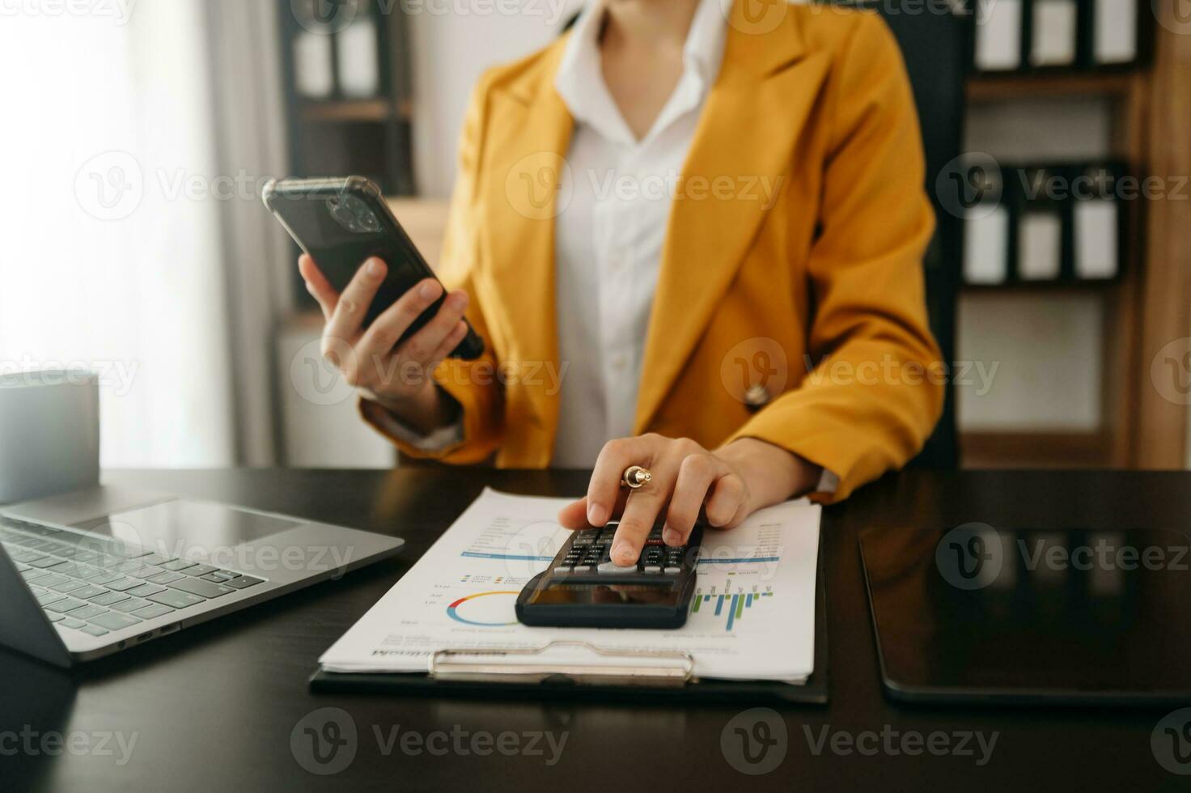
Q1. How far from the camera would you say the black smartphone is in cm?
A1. The camera sees the black smartphone at a depth of 83.6 cm.

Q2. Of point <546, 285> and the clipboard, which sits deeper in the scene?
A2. Of point <546, 285> and the clipboard, the one with the larger depth is point <546, 285>.

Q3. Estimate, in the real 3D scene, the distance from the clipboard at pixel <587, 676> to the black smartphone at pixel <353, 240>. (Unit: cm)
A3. The straight-line distance between the clipboard at pixel <587, 676> and the black smartphone at pixel <353, 240> is 38.4 cm.

